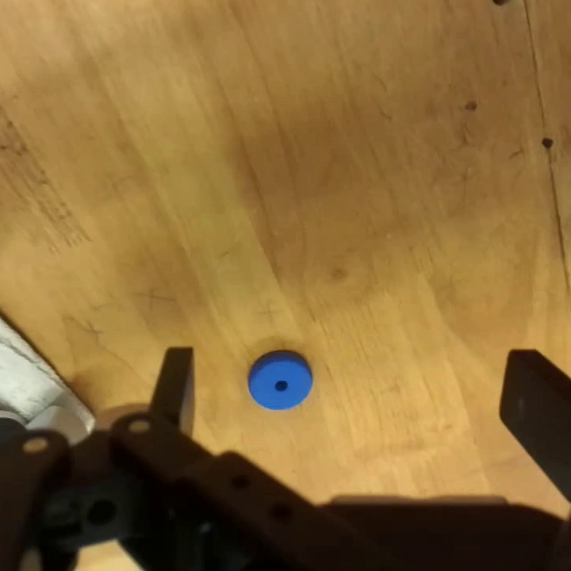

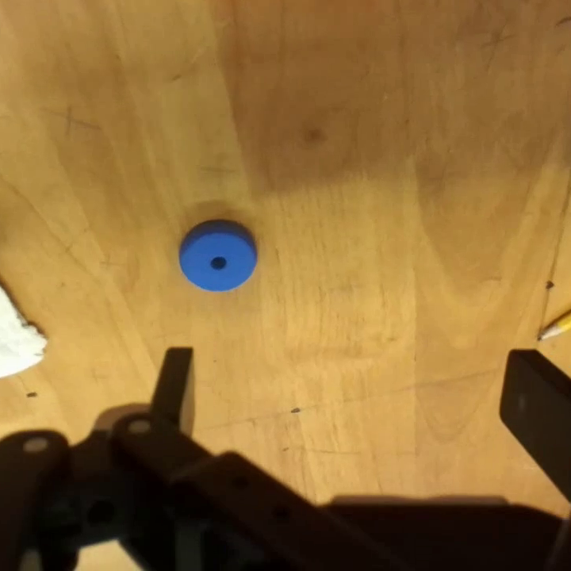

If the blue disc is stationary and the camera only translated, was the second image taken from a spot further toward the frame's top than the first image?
no
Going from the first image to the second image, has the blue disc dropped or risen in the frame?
risen
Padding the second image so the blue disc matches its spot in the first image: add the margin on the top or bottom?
top
